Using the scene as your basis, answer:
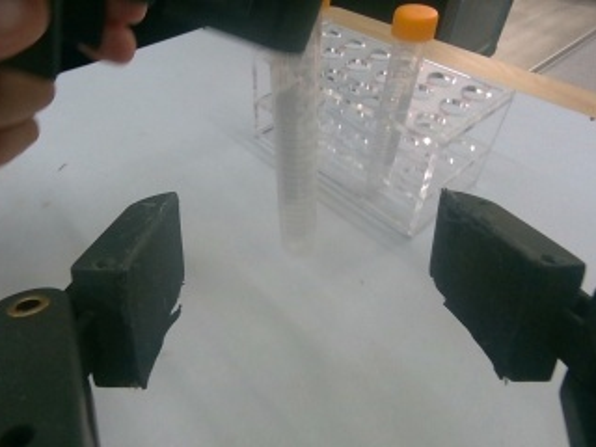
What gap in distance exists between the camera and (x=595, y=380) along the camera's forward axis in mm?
66

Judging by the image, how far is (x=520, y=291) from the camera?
0.075 meters

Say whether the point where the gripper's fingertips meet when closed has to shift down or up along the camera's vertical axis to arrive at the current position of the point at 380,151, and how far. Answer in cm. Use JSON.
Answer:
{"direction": "up", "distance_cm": 5.0}

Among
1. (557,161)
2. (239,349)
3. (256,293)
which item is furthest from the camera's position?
(557,161)

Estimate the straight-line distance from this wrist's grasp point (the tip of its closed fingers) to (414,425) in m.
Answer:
0.117

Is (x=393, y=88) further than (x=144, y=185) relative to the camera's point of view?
No

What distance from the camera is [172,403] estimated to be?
18.2 cm

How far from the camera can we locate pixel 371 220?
0.269m

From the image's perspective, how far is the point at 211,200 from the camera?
277 mm

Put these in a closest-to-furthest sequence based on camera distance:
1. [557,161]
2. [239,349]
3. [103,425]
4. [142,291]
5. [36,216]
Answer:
[142,291] < [103,425] < [239,349] < [36,216] < [557,161]

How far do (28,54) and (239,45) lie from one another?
36.1cm

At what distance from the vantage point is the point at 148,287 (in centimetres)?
7.7

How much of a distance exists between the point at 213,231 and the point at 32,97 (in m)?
0.133

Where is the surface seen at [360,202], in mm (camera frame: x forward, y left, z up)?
(281, -42, 15)

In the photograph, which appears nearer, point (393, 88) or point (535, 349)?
point (535, 349)

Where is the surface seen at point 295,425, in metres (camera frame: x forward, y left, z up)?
(0.178, 0.001, -0.089)

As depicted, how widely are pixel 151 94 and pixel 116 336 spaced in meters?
0.352

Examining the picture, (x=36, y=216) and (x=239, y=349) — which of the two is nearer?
(x=239, y=349)

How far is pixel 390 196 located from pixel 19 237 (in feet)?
0.774

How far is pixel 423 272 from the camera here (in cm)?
24.0

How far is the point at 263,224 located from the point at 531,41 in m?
2.550

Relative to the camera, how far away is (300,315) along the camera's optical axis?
21.6 cm

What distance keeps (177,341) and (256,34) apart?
0.501ft

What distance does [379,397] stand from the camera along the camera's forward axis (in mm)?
188

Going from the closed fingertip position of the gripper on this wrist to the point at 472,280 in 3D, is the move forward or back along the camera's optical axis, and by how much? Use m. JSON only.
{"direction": "back", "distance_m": 0.023}

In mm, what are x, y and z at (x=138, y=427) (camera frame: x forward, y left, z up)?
(173, 70, -89)

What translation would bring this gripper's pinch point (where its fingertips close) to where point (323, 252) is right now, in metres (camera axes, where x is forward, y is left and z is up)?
(0.135, -0.012, -0.011)
